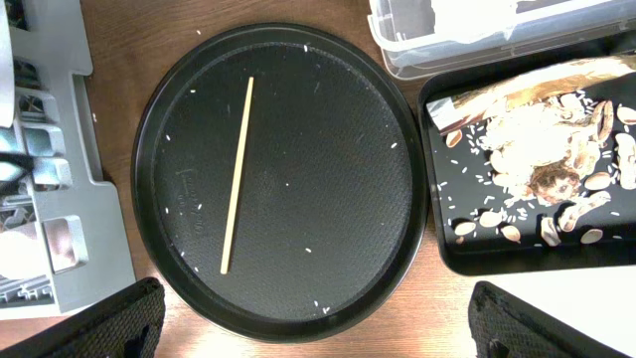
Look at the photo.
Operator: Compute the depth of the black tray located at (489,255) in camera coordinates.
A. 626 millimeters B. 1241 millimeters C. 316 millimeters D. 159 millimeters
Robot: C
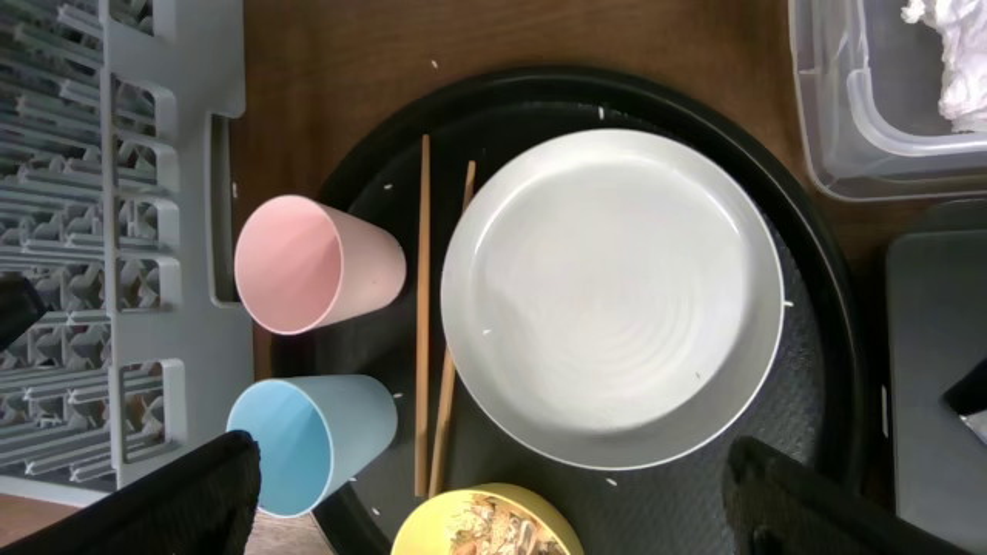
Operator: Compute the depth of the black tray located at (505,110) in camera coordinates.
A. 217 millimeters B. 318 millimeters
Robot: B
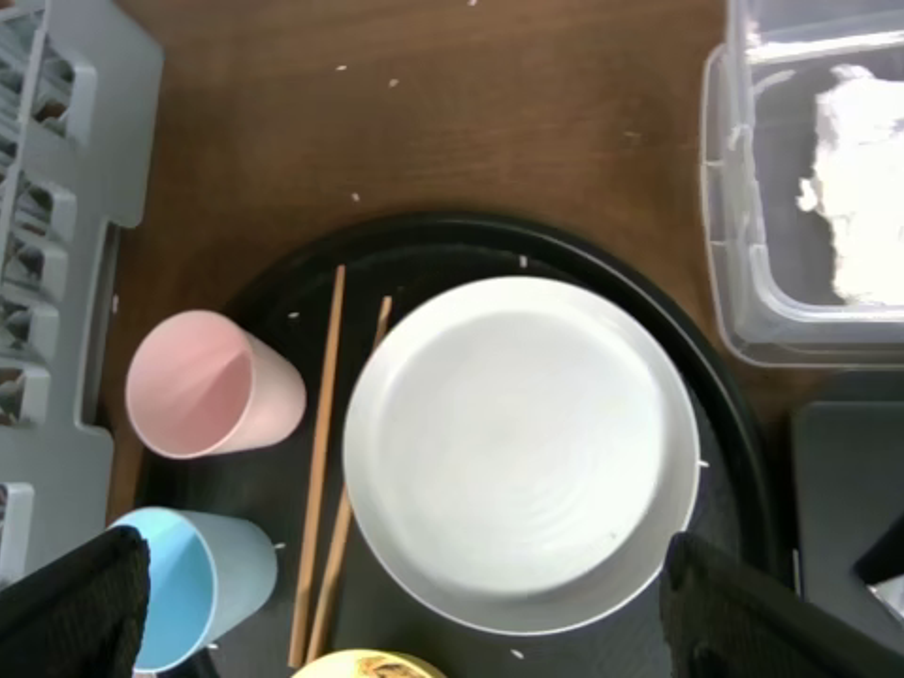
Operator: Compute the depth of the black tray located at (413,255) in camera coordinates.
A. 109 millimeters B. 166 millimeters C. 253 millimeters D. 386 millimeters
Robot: D
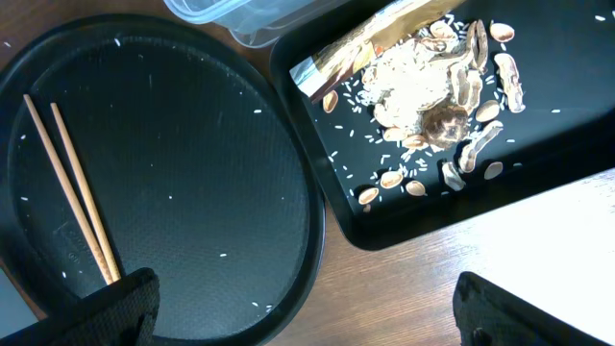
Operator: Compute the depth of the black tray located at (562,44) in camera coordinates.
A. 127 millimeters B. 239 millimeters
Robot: B
